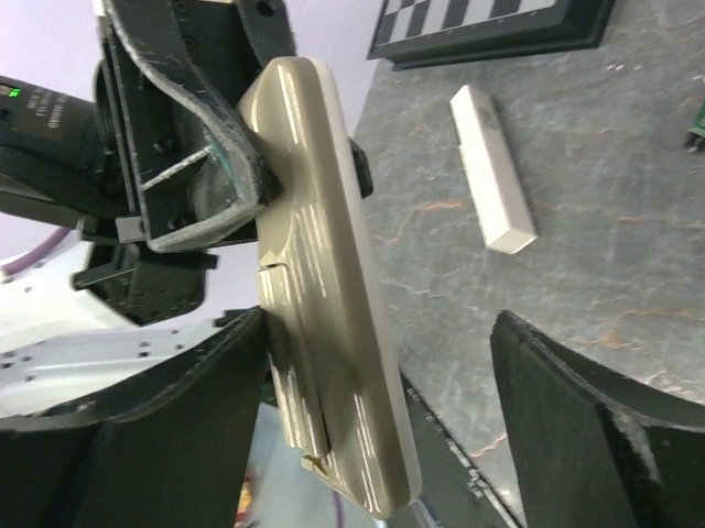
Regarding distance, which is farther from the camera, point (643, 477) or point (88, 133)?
point (88, 133)

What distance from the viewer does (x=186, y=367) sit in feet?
0.323

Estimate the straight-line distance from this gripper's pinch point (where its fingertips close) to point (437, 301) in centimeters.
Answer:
28.0

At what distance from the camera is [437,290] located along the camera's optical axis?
16.66 inches

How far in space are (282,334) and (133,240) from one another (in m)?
0.083

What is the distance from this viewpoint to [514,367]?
12.2 cm

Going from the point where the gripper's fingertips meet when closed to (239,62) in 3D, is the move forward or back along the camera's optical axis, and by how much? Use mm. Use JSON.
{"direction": "forward", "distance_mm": 53}

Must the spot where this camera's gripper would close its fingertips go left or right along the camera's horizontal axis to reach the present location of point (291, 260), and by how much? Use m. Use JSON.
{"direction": "left", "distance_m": 0.026}

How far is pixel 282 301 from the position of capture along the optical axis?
5.50 inches

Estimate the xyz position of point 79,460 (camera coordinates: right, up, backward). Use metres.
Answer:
(-0.033, -0.024, -0.059)

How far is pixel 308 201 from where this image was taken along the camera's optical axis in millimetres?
126

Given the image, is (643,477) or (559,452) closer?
(643,477)

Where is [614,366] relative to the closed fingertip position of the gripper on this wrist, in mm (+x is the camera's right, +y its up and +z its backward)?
(141, -42, -112)

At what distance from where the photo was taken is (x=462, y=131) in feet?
1.267

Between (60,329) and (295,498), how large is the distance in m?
0.387

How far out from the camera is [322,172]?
125 mm

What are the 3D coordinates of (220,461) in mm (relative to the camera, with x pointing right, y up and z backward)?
(-29, -44, -107)

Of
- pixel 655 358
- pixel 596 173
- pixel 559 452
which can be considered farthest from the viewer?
pixel 596 173

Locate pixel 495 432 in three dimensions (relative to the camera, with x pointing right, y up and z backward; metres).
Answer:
(0.102, -0.121, -0.333)

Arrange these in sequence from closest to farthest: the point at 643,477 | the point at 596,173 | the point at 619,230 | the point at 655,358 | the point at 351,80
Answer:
the point at 643,477 → the point at 655,358 → the point at 619,230 → the point at 596,173 → the point at 351,80

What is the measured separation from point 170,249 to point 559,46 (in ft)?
1.018

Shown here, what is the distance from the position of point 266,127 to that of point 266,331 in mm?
60

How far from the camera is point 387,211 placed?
0.533 metres

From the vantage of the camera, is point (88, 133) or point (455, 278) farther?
point (455, 278)

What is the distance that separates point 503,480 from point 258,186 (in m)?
0.289

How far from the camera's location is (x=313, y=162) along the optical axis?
12.4cm
